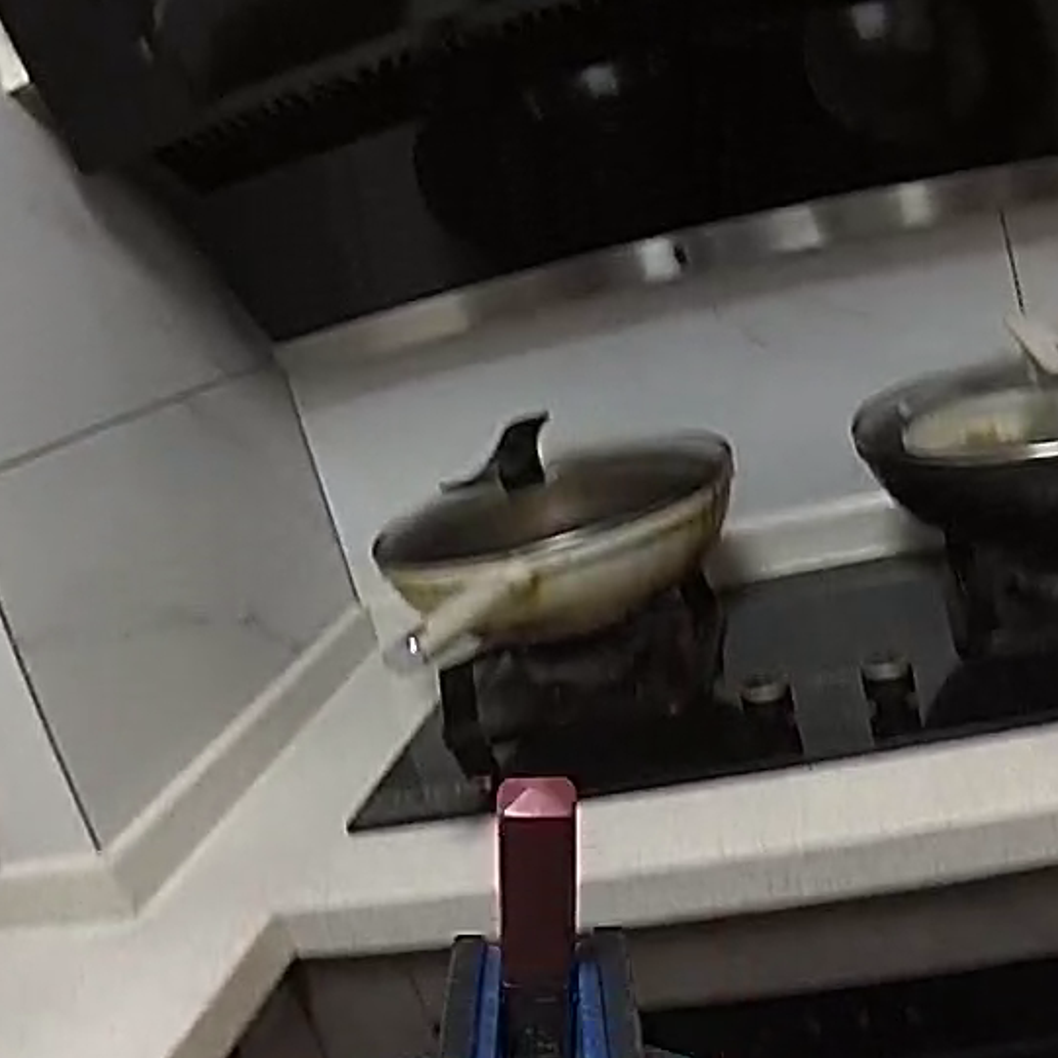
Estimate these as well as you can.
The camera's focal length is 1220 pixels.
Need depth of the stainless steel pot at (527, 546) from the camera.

93.8 centimetres.

